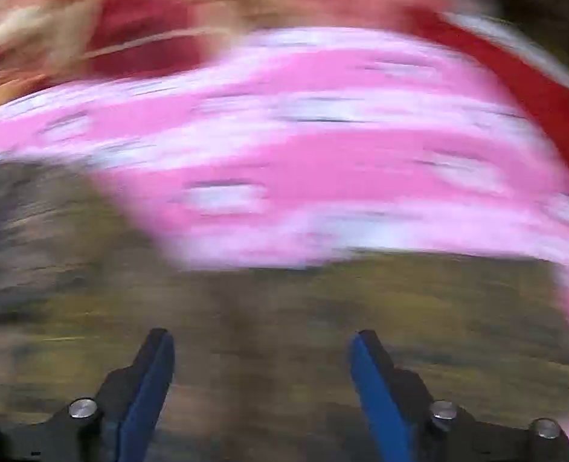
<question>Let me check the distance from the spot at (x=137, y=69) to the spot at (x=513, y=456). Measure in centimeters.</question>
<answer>about 70.8 centimeters</answer>
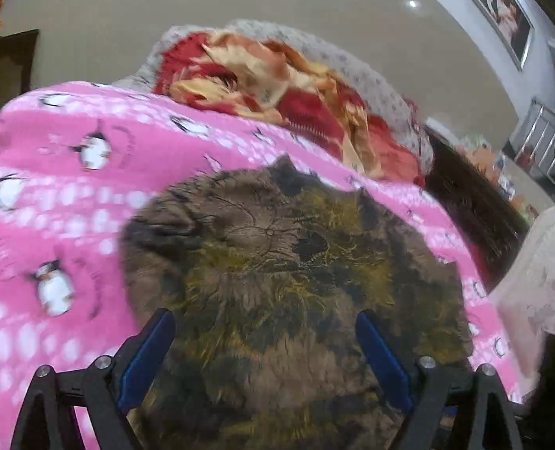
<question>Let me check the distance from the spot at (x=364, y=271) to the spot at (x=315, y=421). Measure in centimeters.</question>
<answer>about 15.9 centimeters</answer>
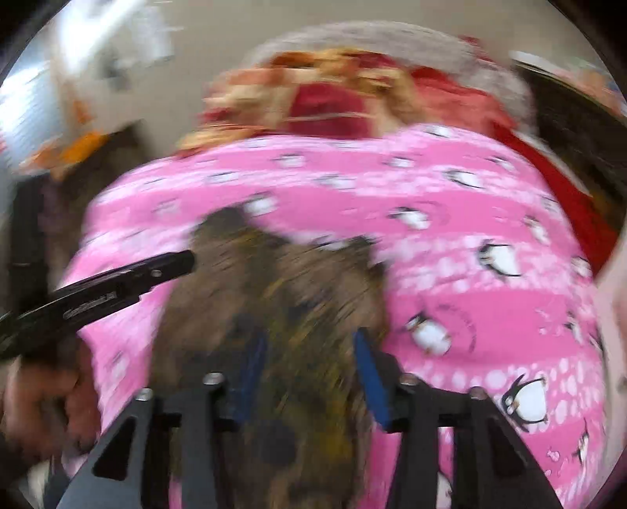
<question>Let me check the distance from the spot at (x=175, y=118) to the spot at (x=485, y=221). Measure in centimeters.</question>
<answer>about 178.1 centimeters</answer>
